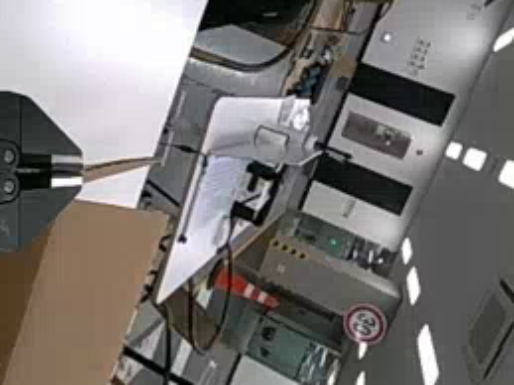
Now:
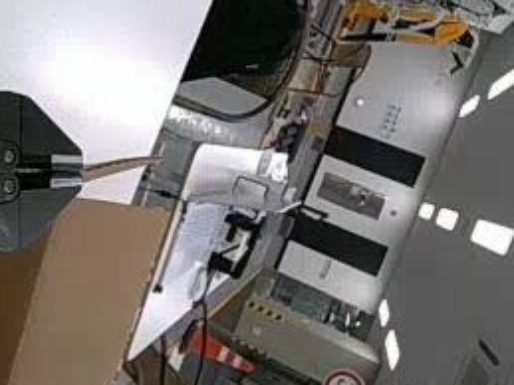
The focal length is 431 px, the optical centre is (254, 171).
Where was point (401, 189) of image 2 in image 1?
[428, 128]
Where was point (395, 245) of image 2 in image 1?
[421, 184]
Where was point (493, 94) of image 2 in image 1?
out of view
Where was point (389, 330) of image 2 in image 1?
[411, 267]
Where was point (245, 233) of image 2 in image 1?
[266, 182]
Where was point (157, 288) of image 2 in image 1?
[182, 238]
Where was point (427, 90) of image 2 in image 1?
[459, 23]
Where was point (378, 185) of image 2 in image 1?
[404, 124]
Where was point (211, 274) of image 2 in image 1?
[234, 222]
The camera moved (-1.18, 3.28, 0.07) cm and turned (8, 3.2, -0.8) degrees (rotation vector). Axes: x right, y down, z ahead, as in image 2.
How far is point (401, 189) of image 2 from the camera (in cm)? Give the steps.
Same point in image 1: (428, 128)
Lens distortion: small
With the camera's turn undone = (428, 128) rotated by (-8, -3.2, 0.8) degrees = (400, 191)
Parallax in y = 191 − 189 = 2 px, too small to triangulate
Depth ≈ 937.9 cm
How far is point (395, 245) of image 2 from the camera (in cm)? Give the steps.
Same point in image 1: (421, 184)
Lens distortion: small
With the camera's turn undone = (421, 184) rotated by (-8, -3.2, 0.8) degrees = (395, 246)
Parallax in y = 246 − 245 = 1 px, too small to triangulate
Depth ≈ 934.7 cm
